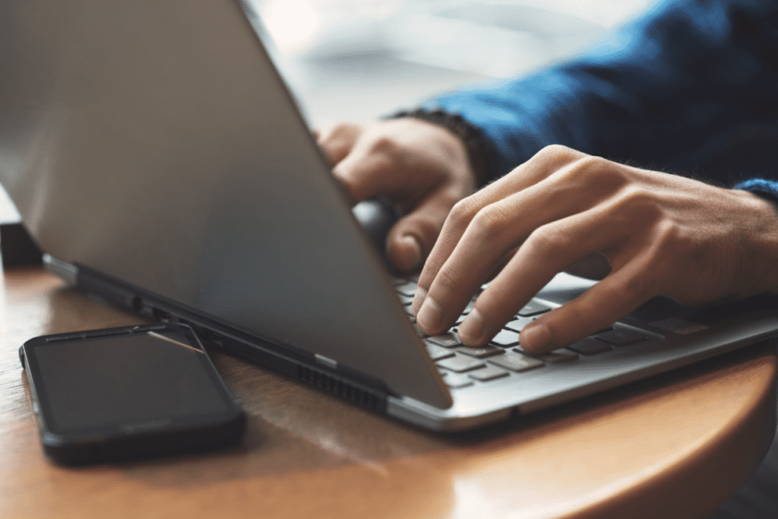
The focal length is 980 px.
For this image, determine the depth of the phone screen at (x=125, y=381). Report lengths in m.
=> Roughly 0.387 m.
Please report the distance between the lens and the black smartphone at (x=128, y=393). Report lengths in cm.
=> That's 37.7 cm.
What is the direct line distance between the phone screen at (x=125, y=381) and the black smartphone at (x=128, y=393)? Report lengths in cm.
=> roughly 1.2 cm
